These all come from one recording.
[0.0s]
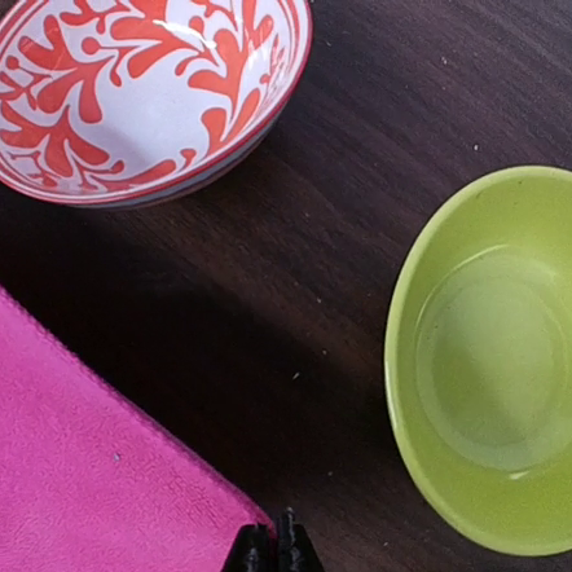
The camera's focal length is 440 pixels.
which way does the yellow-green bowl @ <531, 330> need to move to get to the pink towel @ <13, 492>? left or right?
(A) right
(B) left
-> (B) left
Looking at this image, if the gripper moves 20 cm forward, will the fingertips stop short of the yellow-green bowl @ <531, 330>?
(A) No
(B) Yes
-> (A) No
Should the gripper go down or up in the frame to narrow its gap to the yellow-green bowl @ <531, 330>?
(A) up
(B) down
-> (A) up
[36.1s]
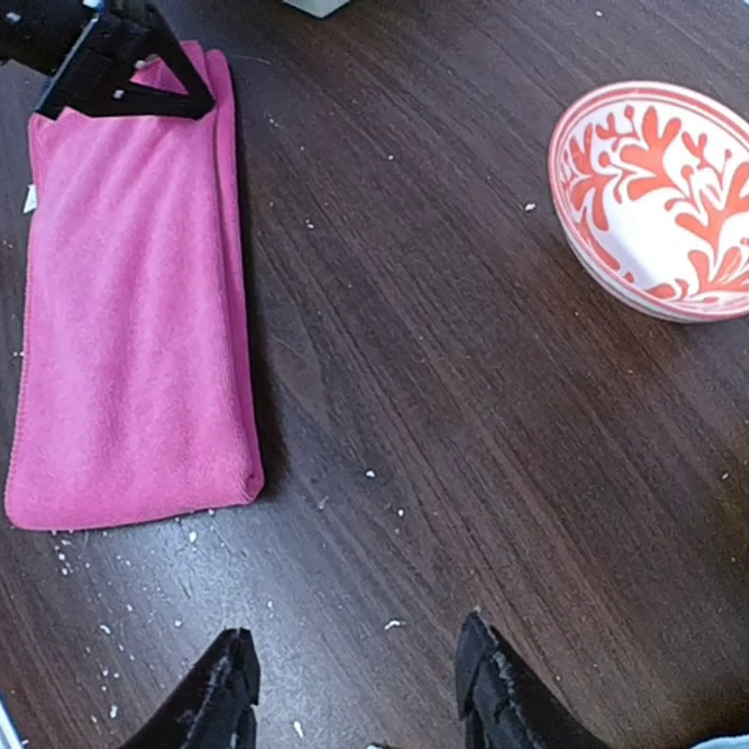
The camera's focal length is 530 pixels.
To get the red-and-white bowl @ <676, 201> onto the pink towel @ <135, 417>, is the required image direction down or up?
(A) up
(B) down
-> (B) down
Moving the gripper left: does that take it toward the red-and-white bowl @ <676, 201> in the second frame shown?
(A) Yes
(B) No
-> (B) No
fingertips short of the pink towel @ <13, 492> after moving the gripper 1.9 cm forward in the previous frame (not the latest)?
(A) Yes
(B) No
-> (A) Yes
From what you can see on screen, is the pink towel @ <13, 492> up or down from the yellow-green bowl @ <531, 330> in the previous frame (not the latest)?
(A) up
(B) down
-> (B) down
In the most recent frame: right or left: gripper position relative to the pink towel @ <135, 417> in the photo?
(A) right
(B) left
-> (A) right
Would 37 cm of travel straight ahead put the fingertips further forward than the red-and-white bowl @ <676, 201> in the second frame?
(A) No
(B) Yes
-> (B) Yes
